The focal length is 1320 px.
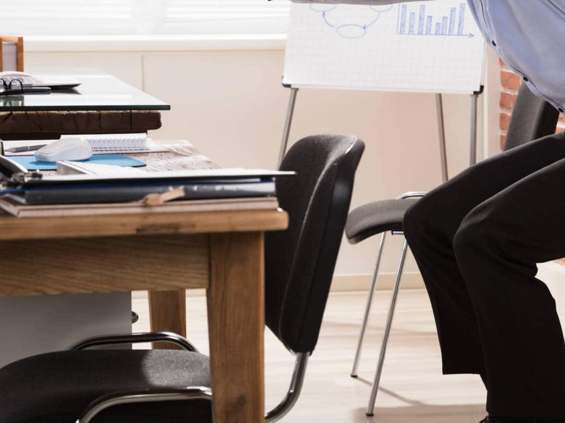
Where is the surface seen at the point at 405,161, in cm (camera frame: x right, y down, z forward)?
(47, -19, 498)

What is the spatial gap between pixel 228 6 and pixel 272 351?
1.60 meters

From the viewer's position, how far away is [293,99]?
4.48 m

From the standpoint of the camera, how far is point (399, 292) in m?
4.75

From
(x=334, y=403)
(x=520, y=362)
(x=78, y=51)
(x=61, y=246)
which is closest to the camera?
(x=61, y=246)

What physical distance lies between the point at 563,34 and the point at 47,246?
1390mm

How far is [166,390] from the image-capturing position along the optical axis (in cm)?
181

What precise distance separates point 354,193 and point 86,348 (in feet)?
9.75

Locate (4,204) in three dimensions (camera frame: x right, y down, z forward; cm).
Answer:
(-33, -1, 164)

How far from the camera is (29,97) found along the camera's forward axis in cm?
310

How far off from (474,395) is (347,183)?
72.1 inches

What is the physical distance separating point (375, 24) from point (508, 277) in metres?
1.91

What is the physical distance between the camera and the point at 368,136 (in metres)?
4.94

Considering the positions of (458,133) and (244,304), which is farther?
(458,133)

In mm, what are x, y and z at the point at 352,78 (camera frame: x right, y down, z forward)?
(231, -438, 4336)

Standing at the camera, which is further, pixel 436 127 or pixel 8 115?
pixel 436 127

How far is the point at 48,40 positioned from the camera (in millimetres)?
4817

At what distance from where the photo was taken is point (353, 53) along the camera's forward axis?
4.34 metres

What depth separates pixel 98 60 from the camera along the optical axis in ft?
15.9

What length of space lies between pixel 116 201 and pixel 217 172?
142 mm

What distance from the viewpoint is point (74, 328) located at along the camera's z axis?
2.15 m

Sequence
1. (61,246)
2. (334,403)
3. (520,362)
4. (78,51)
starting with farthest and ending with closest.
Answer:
(78,51) → (334,403) → (520,362) → (61,246)
